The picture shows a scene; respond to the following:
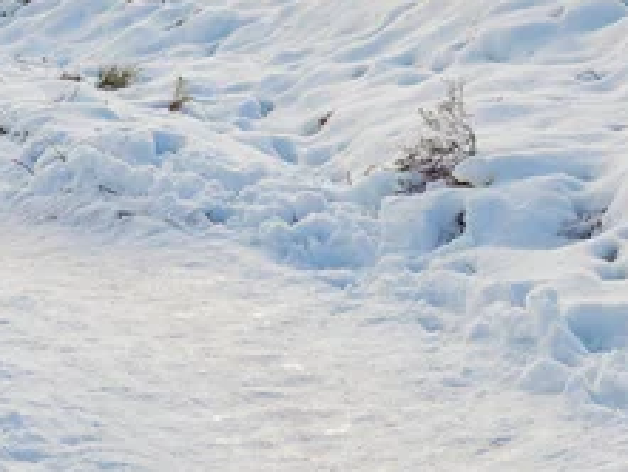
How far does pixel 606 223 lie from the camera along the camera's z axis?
531 centimetres

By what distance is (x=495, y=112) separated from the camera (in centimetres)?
675

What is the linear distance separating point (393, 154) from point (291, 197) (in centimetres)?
75

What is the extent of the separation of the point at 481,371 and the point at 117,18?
7.95m

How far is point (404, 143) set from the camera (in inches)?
253

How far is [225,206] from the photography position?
6099 mm

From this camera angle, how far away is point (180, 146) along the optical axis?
6.82 m

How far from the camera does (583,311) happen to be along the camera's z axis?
14.5 ft

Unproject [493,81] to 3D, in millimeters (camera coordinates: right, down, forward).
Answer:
(1264, -1103, 7396)

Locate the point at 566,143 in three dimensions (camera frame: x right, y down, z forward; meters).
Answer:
(1.47, -0.54, 6.10)

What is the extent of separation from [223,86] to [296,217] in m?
3.01

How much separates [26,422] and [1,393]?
0.83 ft

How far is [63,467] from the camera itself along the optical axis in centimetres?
352

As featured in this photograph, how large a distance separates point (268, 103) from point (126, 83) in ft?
4.56

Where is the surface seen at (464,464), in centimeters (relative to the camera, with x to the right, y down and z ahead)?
(52, 80, 362)

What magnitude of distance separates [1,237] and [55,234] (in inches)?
12.8

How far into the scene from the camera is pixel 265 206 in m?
6.05

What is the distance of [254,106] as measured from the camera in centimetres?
813
